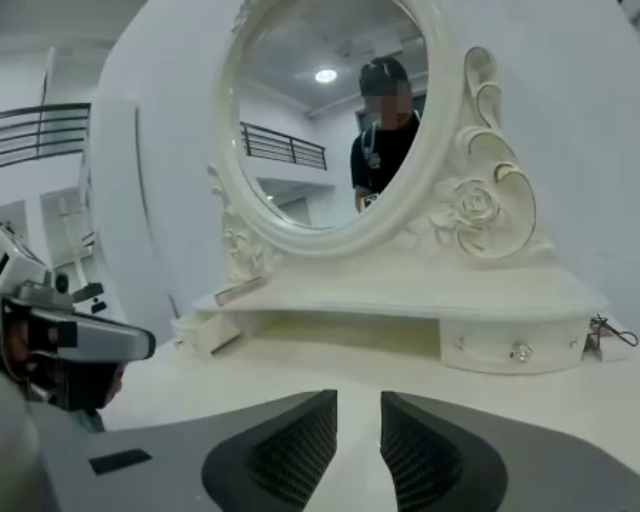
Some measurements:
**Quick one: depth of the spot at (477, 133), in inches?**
8.8 in.

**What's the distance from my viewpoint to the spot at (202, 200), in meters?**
0.680 m.

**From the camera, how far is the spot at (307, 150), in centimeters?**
274.3 cm.

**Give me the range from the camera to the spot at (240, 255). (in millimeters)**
529 mm.

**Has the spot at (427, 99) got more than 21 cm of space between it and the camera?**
Yep.

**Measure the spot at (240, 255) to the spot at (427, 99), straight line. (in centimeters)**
49.2 cm.

